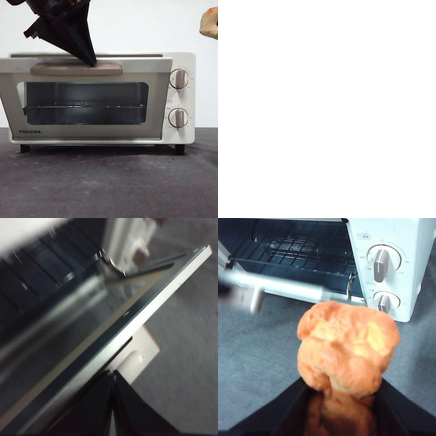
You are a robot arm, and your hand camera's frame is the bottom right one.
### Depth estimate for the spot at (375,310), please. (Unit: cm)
10.1 cm.

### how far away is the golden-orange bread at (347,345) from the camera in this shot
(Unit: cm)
9.3 cm.

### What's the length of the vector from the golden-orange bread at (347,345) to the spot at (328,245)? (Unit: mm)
374 mm.

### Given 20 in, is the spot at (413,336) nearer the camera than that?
Yep.

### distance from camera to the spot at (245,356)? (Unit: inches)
15.8 in.

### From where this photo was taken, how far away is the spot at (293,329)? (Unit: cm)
40.0 cm.

